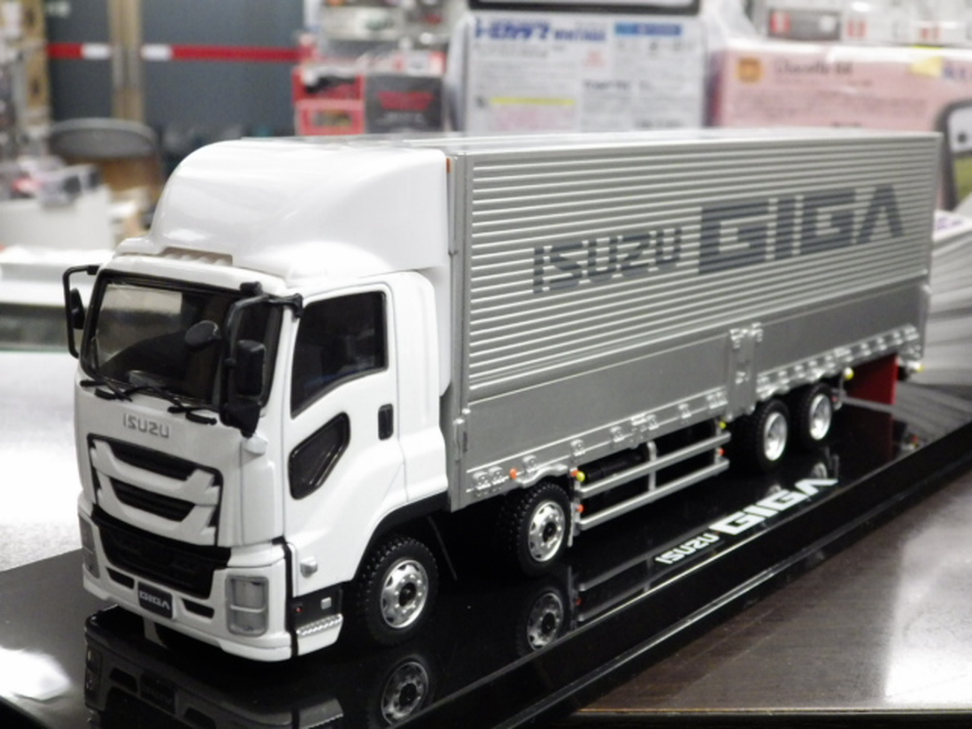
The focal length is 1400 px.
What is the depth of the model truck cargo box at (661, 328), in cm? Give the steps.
Endpoints: (451, 328), (925, 328)
Actual size: about 12.2 cm
Size in pixels = 925 - 451 = 474 px
Distance = focal length * actual size / size in pixels = 1400 * 12.2 / 474 = 36.0 cm
